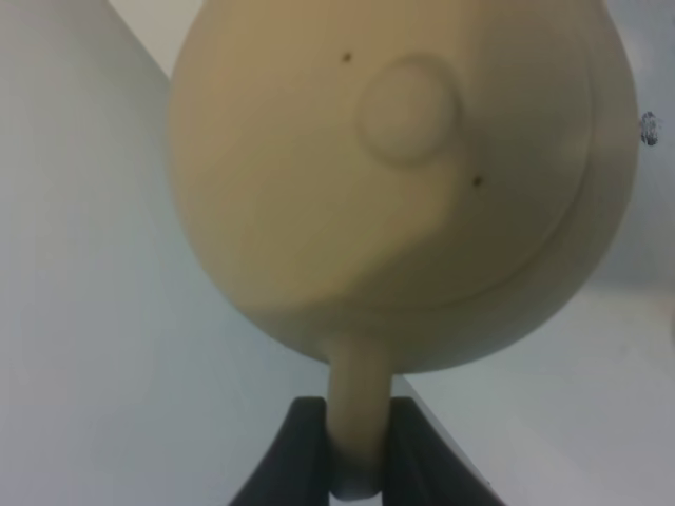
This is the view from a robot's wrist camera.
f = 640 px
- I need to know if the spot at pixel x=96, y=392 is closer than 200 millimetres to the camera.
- No.
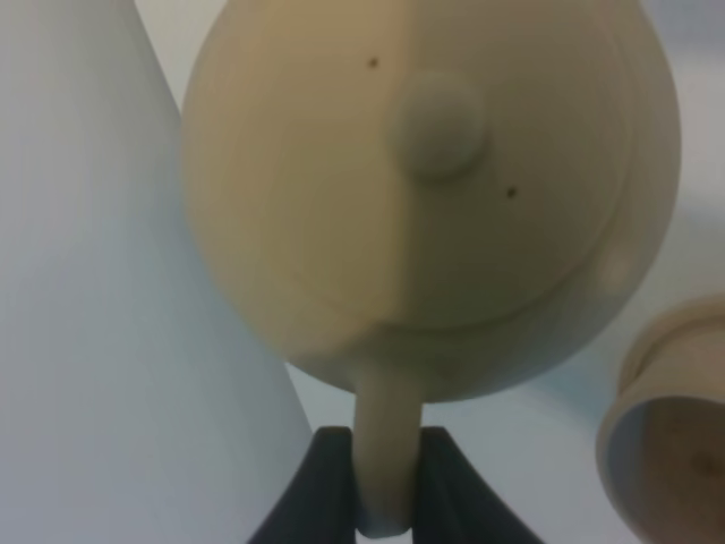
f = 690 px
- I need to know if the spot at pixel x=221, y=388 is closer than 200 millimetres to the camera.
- No.
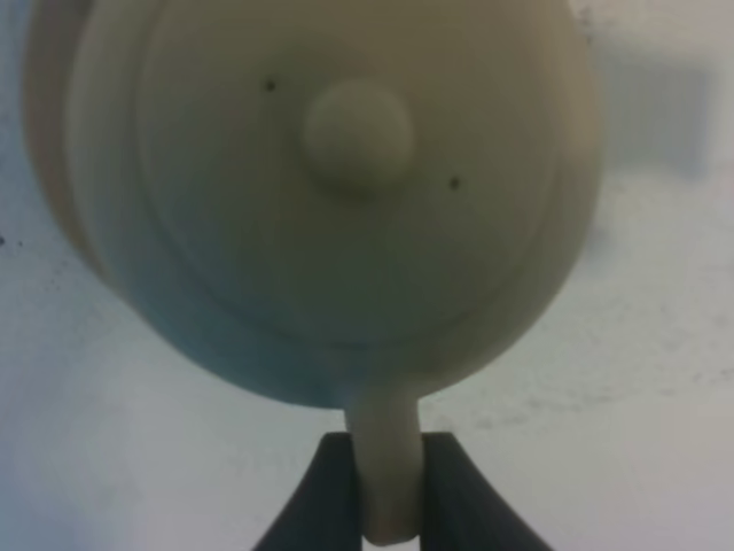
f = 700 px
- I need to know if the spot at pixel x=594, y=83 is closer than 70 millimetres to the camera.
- No.
